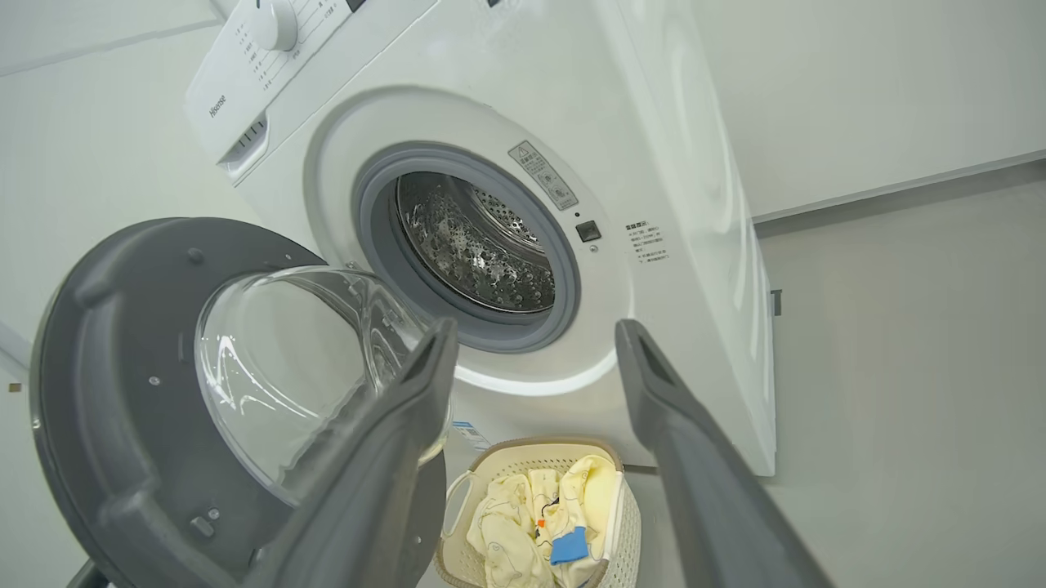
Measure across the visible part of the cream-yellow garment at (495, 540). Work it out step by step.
Real span ≈ 8.7 cm
Opposite edges: (472, 546), (533, 531)
Apparent span = √((533 − 472)² + (546 − 531)²) = 63 px
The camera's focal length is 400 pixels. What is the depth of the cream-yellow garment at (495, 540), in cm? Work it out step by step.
Depth = focal length × real span ÷ apparent span = 400 × 8.7 ÷ 63 = 55.2 cm
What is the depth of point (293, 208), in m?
0.534
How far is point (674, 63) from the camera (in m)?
0.427
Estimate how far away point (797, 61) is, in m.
0.714
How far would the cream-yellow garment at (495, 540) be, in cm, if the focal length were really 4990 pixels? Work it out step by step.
Depth = focal length × real span ÷ apparent span = 4990 × 8.7 ÷ 63 = 689.1 cm
